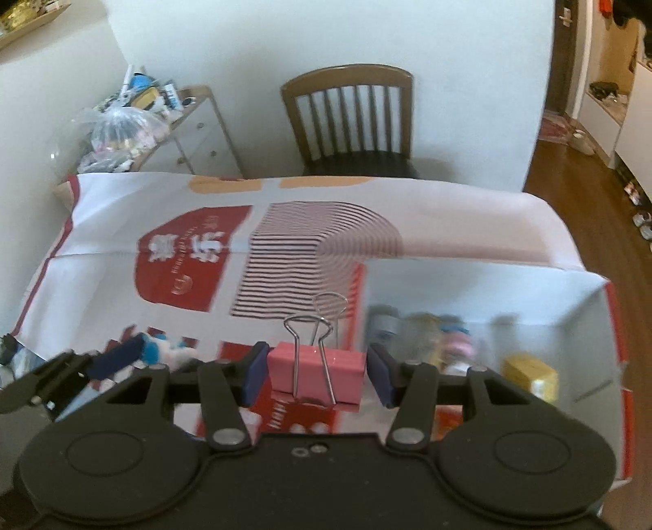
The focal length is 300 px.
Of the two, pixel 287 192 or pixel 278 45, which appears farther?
pixel 278 45

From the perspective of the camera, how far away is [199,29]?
76.2cm

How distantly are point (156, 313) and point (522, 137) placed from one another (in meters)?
1.31

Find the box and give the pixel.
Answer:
[587, 302]

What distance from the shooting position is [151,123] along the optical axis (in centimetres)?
73.0

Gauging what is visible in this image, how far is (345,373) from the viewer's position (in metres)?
0.13

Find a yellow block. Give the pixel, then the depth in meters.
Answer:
(530,375), 0.220 meters

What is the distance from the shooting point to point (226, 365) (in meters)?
0.10

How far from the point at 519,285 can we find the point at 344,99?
0.95 m

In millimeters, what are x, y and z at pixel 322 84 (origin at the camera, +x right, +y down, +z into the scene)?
(12, -660, 879)

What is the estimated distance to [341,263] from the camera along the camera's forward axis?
404 mm

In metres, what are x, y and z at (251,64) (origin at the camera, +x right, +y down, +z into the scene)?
(-0.246, -0.778, 0.885)

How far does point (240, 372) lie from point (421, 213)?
1.312 ft

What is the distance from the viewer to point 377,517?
0.119ft

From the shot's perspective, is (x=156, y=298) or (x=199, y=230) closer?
(x=156, y=298)

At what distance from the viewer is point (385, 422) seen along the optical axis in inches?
11.17

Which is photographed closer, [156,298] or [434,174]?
[156,298]

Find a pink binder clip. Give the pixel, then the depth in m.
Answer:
(316,371), 0.130 m

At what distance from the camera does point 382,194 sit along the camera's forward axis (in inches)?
18.60

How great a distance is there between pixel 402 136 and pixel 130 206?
93.1 cm
